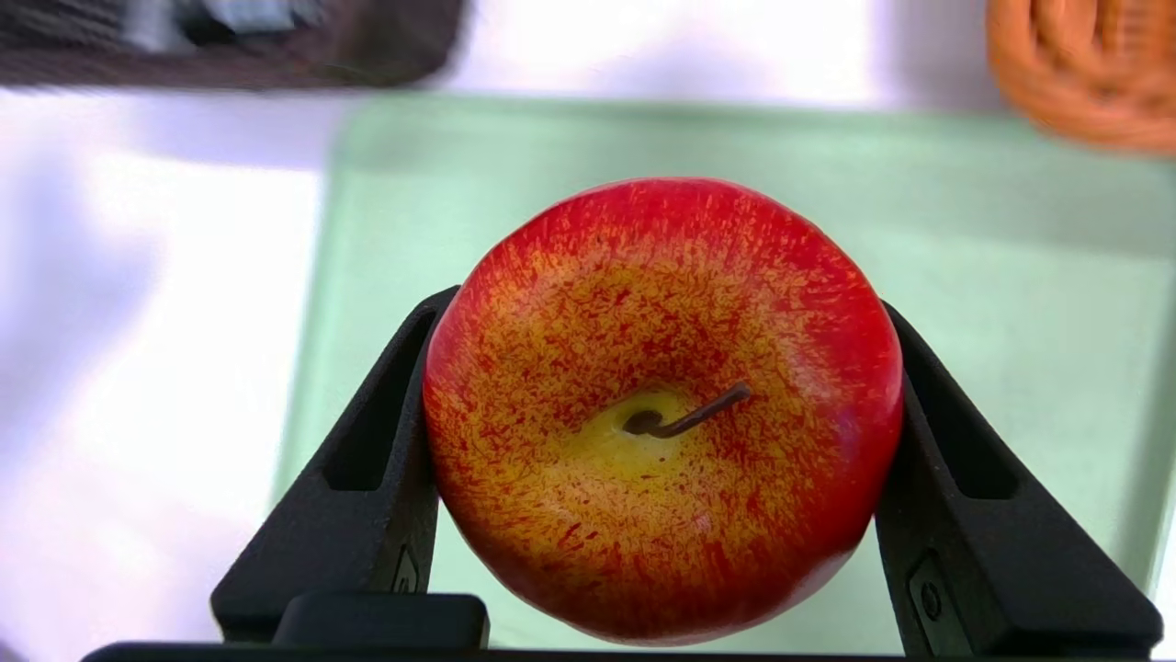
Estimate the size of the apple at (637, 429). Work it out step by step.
True span ≈ 6.7 cm
Endpoints: (469, 545), (862, 276)
Apparent span = √((862 − 469)² + (545 − 276)²) = 476 px
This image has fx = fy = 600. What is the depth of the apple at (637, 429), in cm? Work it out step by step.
Distance = focal length × true span / apparent span = 600 × 6.7 / 476 = 8.4 cm
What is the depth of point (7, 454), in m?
0.47
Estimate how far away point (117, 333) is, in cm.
42.2
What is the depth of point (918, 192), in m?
0.23
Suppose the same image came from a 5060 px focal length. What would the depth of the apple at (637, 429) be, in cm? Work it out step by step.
Distance = focal length × true span / apparent span = 5060 × 6.7 / 476 = 71.2 cm
